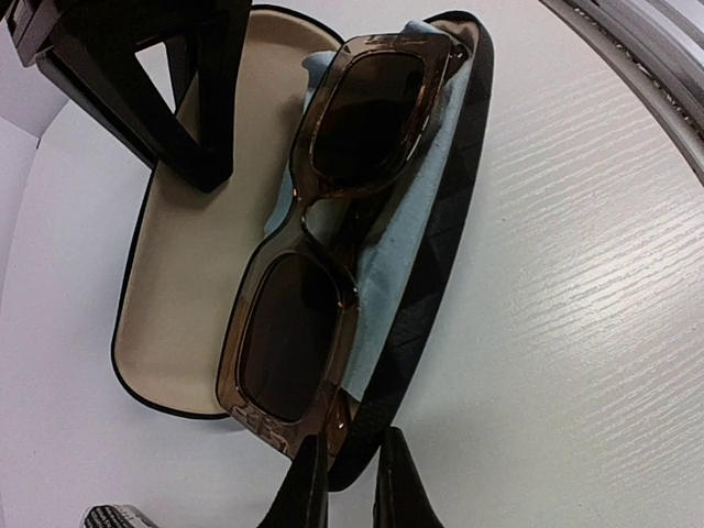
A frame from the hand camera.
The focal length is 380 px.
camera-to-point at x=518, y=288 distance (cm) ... 11.8
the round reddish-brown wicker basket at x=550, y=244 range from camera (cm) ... Round reddish-brown wicker basket not found
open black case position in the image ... x=175, y=275
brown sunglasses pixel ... x=318, y=252
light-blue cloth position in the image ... x=407, y=264
